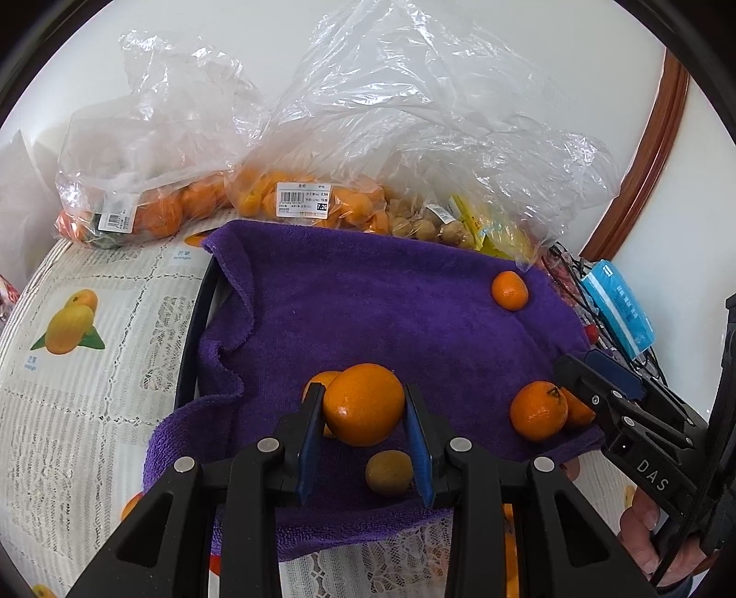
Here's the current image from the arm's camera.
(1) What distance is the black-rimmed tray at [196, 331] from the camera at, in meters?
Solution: 0.132 m
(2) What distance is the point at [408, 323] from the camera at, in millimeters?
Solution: 217 mm
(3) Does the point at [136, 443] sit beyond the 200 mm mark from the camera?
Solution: no
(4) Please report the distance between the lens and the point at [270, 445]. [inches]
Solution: 2.9 in
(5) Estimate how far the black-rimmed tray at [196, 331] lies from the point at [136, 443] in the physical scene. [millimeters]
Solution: 75 mm
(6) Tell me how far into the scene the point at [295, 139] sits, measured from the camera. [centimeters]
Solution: 18.0 cm
